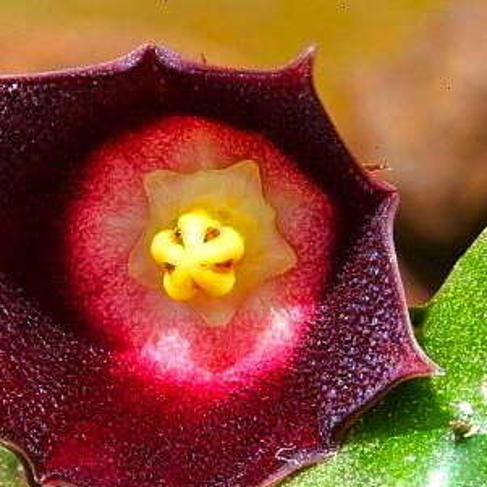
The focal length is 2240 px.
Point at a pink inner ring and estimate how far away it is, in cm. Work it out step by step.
Position in the image: (164, 317)
Opposite edges: (112, 139), (271, 369)
Span in pixels = √((271 - 112)² + (369 - 139)²) = 280 px
Real span ≈ 1.4 cm
Depth = focal length × real span / span in pixels = 2240 × 1.4 / 280 = 11.2 cm
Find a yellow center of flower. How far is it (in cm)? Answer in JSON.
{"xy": [209, 240], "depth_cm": 11.4}
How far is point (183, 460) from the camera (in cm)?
10.9
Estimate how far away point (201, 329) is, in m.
0.115
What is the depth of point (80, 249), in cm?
11.4
